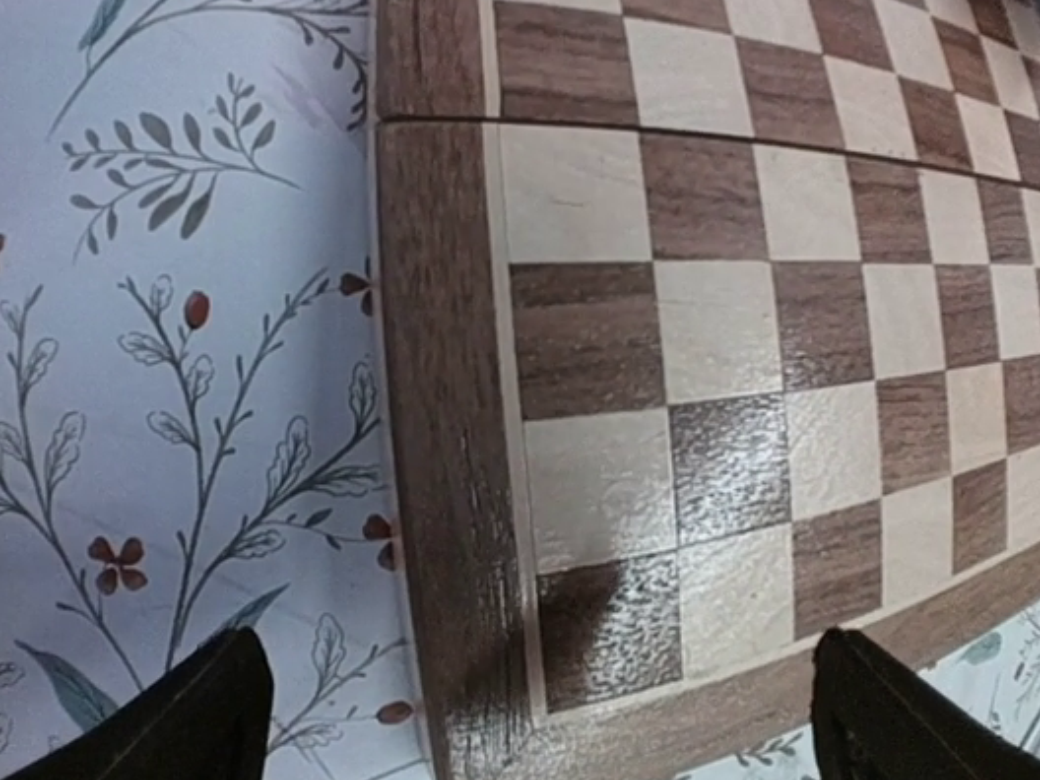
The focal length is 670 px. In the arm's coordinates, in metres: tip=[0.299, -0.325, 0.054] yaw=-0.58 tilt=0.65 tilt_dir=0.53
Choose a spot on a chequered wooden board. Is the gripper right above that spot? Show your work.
Chequered wooden board: pixel (794, 8)
Going straight down, the gripper lands at: (496, 629)
Offset right in the picture ≈ 0.081 m
Offset up in the picture ≈ 0.149 m
Picture right, in the arm's axes = (cos(yaw), sin(yaw)) = (cos(-0.58), sin(-0.58)) = (0.836, -0.548)
Picture up, in the arm's axes = (-sin(yaw), cos(yaw)) = (0.548, 0.836)
Move = offset right × picture right + offset up × picture up = 0.081 × (0.836, -0.548) + 0.149 × (0.548, 0.836) = (0.149, 0.080) m
New position = tip + move = (0.299, -0.325) + (0.149, 0.080) = (0.448, -0.245) m
Distance to move = √(0.149² + 0.080²) = 0.169 m
Lined up (within 0.02 m)? 0.169 ≥ 0.02, so no
